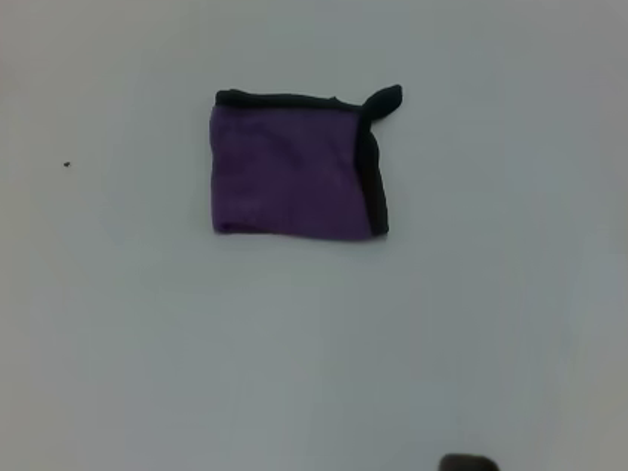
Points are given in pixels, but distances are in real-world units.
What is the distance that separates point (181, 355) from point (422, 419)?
14.2 centimetres

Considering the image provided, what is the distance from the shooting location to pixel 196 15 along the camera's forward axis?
67.6cm

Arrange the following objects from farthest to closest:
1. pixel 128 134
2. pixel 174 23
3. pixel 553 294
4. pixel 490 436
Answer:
pixel 174 23, pixel 128 134, pixel 553 294, pixel 490 436

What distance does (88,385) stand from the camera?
19.91 inches

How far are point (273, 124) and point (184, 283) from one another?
0.132m

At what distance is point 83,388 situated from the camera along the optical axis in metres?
0.505

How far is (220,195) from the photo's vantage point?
0.577m

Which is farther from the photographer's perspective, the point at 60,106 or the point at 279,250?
the point at 60,106

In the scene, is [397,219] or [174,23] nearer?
[397,219]

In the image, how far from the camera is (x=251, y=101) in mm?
620

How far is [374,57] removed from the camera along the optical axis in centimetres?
66.3

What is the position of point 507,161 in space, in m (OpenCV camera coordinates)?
(0.130, -0.050, 0.616)

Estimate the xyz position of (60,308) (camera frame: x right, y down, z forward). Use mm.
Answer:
(-150, 43, 533)

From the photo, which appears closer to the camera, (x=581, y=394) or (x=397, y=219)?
(x=581, y=394)

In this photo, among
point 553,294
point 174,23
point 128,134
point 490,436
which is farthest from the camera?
point 174,23

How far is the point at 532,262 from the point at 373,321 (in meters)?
0.112

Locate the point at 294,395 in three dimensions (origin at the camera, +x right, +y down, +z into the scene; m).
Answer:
(-0.011, 0.091, 0.509)

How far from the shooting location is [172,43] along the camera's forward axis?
0.658m

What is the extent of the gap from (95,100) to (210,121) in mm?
80

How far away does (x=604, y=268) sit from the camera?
22.47 inches

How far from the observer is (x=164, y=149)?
604 mm

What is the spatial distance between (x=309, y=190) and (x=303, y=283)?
0.216ft

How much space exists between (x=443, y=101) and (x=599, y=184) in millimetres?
121
